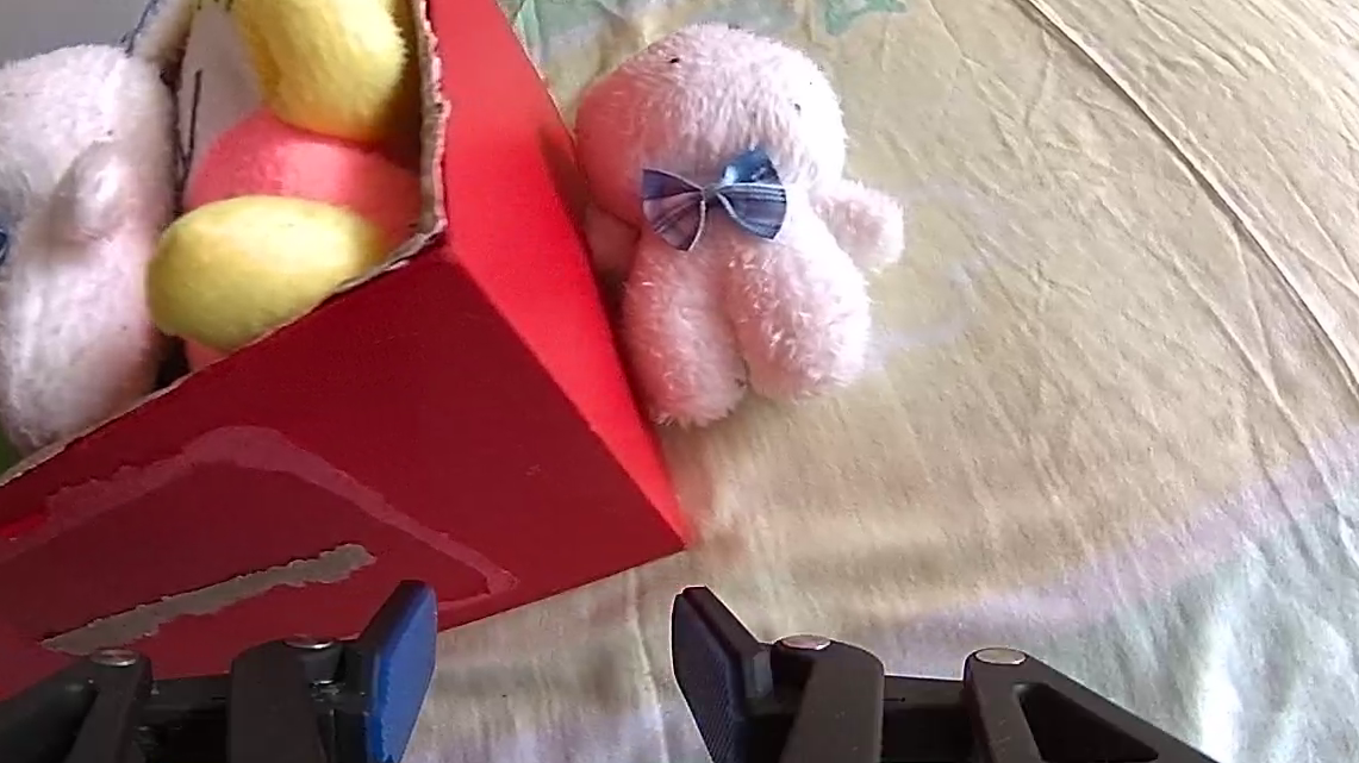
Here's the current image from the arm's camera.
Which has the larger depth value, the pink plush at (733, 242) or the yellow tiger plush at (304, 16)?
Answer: The pink plush is further away.
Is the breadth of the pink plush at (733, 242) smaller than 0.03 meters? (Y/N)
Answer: N
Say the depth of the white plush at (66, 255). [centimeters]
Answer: Around 18 centimeters.
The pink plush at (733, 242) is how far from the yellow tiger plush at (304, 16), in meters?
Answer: They're about 0.13 meters apart.
